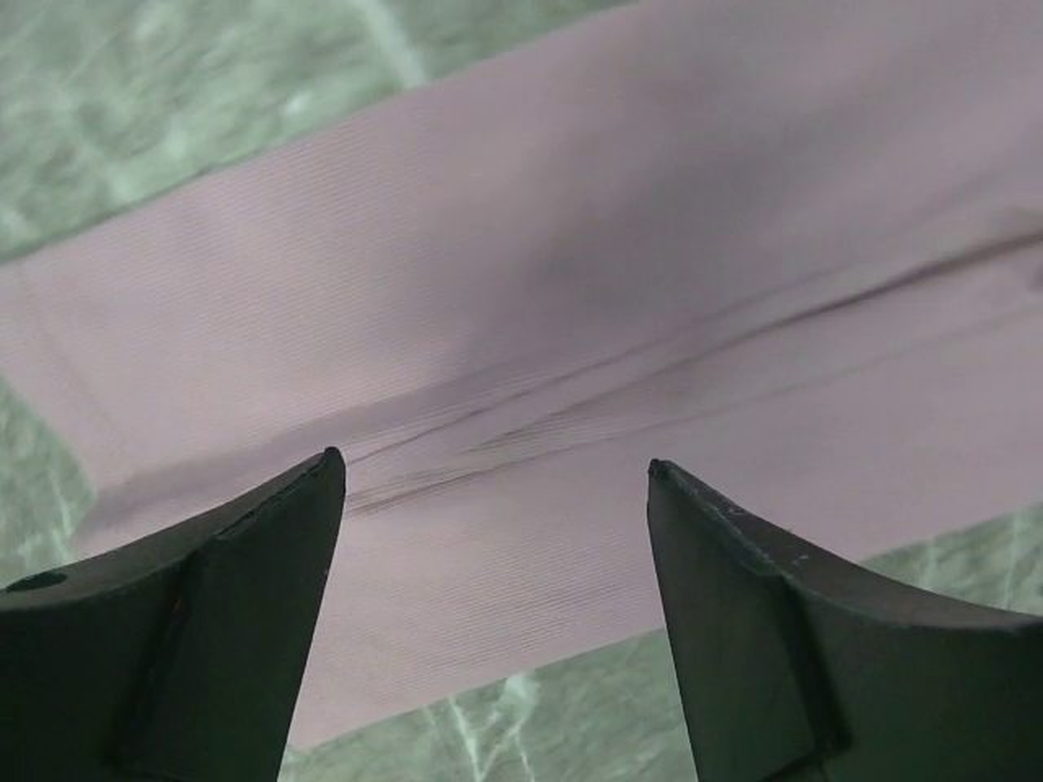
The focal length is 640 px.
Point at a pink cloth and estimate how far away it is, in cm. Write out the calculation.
Position in the image: (722, 237)
Edge pixels: (480, 65), (656, 590)
Span in pixels = sqrt((656 - 480)^2 + (590 - 65)^2) = 554 px
Physical span: about 18.1 cm
Distance from the camera = focal length * physical span / span in pixels = 640 * 18.1 / 554 = 20.9 cm
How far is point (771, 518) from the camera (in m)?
0.219
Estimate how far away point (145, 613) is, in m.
0.072
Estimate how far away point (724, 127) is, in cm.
18.1
